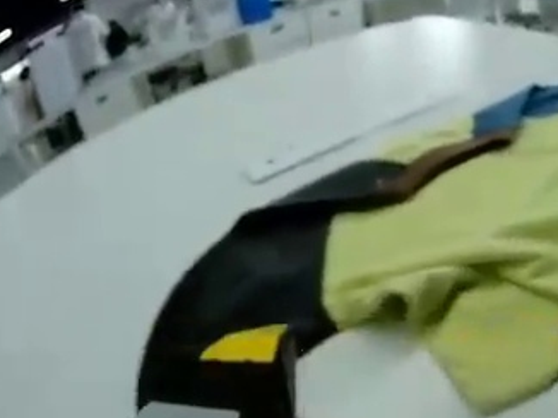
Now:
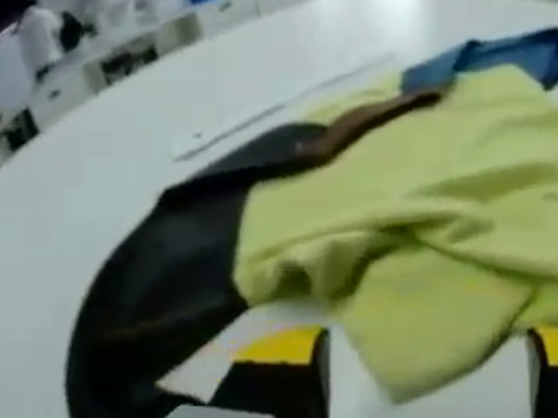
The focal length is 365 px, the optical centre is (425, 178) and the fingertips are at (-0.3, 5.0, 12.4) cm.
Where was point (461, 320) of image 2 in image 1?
[539, 347]
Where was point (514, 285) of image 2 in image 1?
out of view
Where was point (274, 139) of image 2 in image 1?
[355, 174]
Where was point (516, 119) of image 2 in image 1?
out of view
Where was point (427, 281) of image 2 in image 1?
[510, 313]
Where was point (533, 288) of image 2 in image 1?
out of view
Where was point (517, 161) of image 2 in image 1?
out of view
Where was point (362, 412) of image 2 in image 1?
out of view
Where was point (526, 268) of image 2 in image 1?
out of view
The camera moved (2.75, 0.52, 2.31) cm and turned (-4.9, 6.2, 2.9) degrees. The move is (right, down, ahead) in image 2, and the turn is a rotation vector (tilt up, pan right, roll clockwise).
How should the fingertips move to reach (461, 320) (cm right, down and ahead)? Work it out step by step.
Same point in image 1: (539, 347)
Lens distortion: too large to triangulate
Estimated depth ≈ 15.9 cm
Right of the camera ≈ 1.7 cm
Down from the camera ≈ 6.6 cm
From the fingertips = (right, down, depth) − fingertips = (1.7, 6.6, 15.9) − (-0.3, 5.0, 12.4) = (2.0, 1.6, 3.5) cm
Between the fingers? no
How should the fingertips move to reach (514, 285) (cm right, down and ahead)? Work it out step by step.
Same point in image 1: out of view, so can't triangulate
Estimated depth ≈ 15.9 cm
Right of the camera ≈ 4.1 cm
Down from the camera ≈ 4.9 cm
From the fingertips = (right, down, depth) − fingertips = (4.1, 4.9, 15.9) − (-0.3, 5.0, 12.4) = (4.4, -0.1, 3.5) cm
Between the fingers? no
